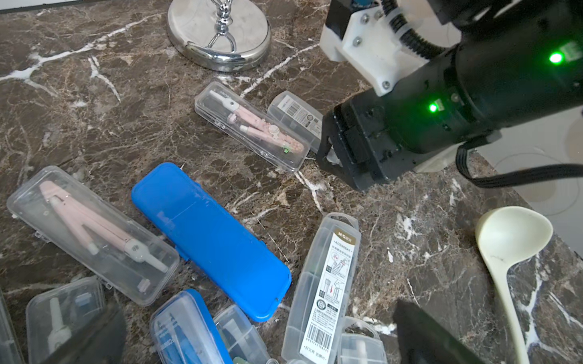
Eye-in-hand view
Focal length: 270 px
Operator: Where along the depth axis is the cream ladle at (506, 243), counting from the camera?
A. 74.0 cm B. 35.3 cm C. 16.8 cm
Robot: B.
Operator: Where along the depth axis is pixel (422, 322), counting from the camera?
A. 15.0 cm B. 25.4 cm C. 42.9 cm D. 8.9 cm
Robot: D.
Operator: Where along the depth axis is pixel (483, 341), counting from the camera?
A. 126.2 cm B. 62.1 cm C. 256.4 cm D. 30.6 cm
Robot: D.
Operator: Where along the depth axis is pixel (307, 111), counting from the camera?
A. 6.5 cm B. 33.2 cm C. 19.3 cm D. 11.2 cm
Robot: B.
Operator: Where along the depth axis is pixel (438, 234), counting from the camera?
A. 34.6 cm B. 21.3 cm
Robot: A.
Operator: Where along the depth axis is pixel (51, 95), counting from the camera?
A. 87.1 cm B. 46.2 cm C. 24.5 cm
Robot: C.
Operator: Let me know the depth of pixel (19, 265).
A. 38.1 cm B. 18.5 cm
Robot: B.
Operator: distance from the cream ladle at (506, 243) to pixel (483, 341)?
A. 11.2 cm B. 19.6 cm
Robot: A.
